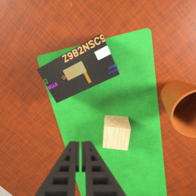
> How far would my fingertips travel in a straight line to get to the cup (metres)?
0.259 m
